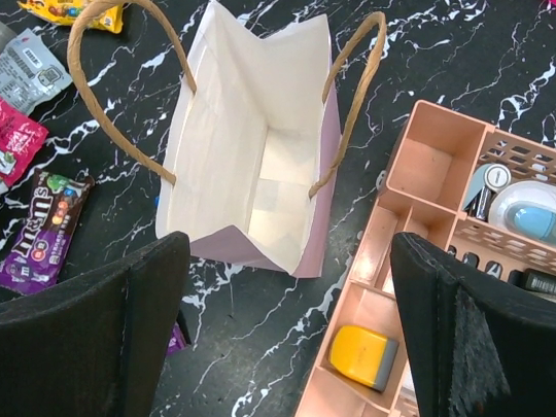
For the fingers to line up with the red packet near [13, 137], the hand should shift 306 millimetres to the left.
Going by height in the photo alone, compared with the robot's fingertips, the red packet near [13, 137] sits higher.
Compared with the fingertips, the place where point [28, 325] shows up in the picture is lower.
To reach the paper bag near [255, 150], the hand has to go left.
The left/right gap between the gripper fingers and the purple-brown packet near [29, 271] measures 267 millimetres to the left.
